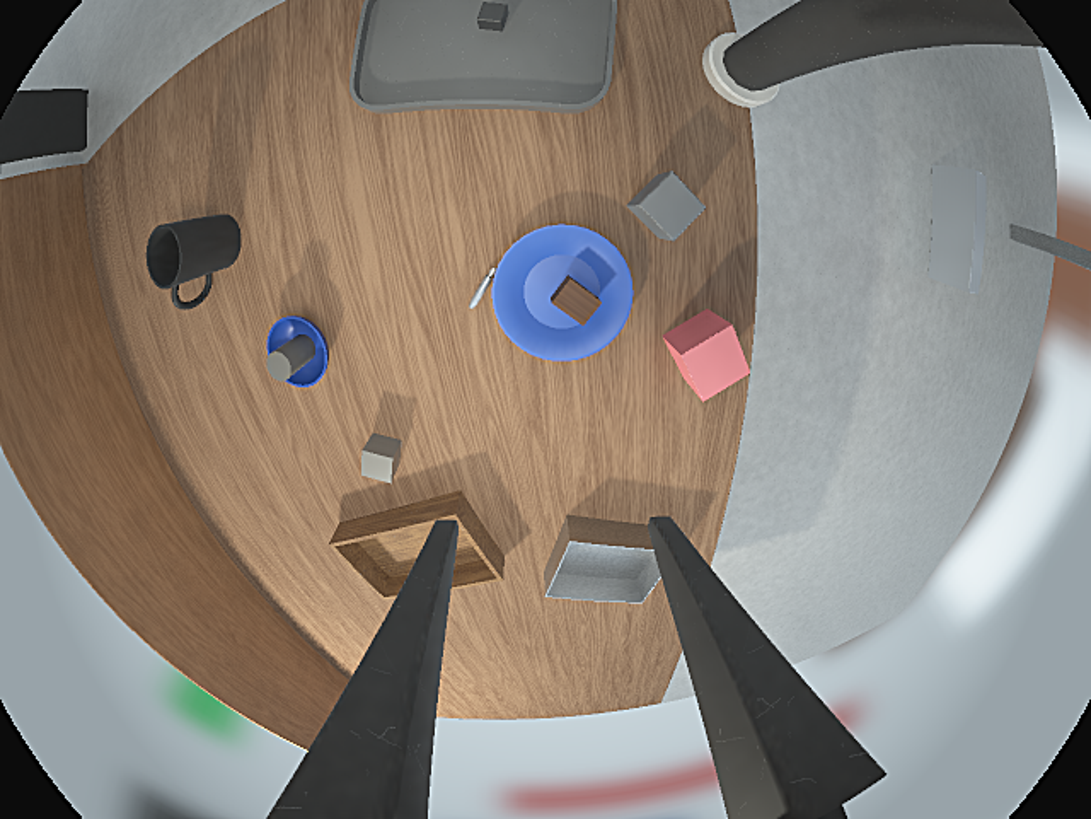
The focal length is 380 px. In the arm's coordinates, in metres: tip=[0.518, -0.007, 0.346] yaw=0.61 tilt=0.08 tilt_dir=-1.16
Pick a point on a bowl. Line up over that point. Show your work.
Bowl: pixel (292, 331)
Spot straight below the gripper: (538, 299)
Offset right in the picture ≈ -0.300 m
Offset up in the picture ≈ -0.027 m
Picture right, in the arm's axes = (cos(yaw), sin(yaw)) = (cos(0.61), sin(0.61)) = (0.820, 0.573)
Picture up, in the arm's axes = (-sin(yaw), cos(yaw)) = (-0.573, 0.820)
Move = offset right * picture right + offset up * picture up = -0.300 * (0.820, 0.573) + (-0.027) * (-0.573, 0.820) = (-0.231, -0.194) m
New position = tip + move = (0.518, -0.007) + (-0.231, -0.194) = (0.287, -0.201) m
Length of the move = sqrt((-0.231)^2 + (-0.194)^2) = 0.302 m
Lined up before the move (within 0.02 m)? 0.302 >= 0.02, so no
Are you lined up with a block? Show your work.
Block: pixel (575, 301)
Spot straight below the gripper: (538, 299)
Offset right in the picture ≈ 0.036 m
Offset up in the picture ≈ 0.006 m
Picture right, in the arm's axes = (cos(yaw), sin(yaw)) = (cos(0.61), sin(0.61)) = (0.820, 0.573)
Picture up, in the arm's axes = (-sin(yaw), cos(yaw)) = (-0.573, 0.820)
Move = offset right * picture right + offset up * picture up = 0.036 * (0.820, 0.573) + 0.006 * (-0.573, 0.820) = (0.026, 0.026) m
New position = tip + move = (0.518, -0.007) + (0.026, 0.026) = (0.544, 0.019) m
Length of the move = sqrt(0.026^2 + 0.026^2) = 0.037 m
Lined up (within 0.02 m)? 0.037 >= 0.02, so no
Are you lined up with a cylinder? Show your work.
Cylinder: pixel (290, 357)
Spot straight below the gripper: (538, 299)
Offset right in the picture ≈ -0.271 m
Offset up in the picture ≈ -0.041 m
Picture right, in the arm's axes = (cos(yaw), sin(yaw)) = (cos(0.61), sin(0.61)) = (0.820, 0.573)
Picture up, in the arm's axes = (-sin(yaw), cos(yaw)) = (-0.573, 0.820)
Move = offset right * picture right + offset up * picture up = -0.271 * (0.820, 0.573) + (-0.041) * (-0.573, 0.820) = (-0.199, -0.189) m
New position = tip + move = (0.518, -0.007) + (-0.199, -0.189) = (0.319, -0.196) m
Length of the move = sqrt((-0.199)^2 + (-0.189)^2) = 0.274 m
Lined up (within 0.02 m)? 0.274 >= 0.02, so no
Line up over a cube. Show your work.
Cube: pixel (706, 354)
Spot straight below the gripper: (538, 299)
Offset right in the picture ≈ 0.169 m
Offset up in the picture ≈ -0.032 m
Picture right, in the arm's axes = (cos(yaw), sin(yaw)) = (cos(0.61), sin(0.61)) = (0.820, 0.573)
Picture up, in the arm's axes = (-sin(yaw), cos(yaw)) = (-0.573, 0.820)
Move = offset right * picture right + offset up * picture up = 0.169 * (0.820, 0.573) + (-0.032) * (-0.573, 0.820) = (0.157, 0.071) m
New position = tip + move = (0.518, -0.007) + (0.157, 0.071) = (0.675, 0.064) m
Length of the move = sqrt(0.157^2 + 0.071^2) = 0.172 m
Lined up before the move (within 0.02 m)? 0.172 >= 0.02, so no
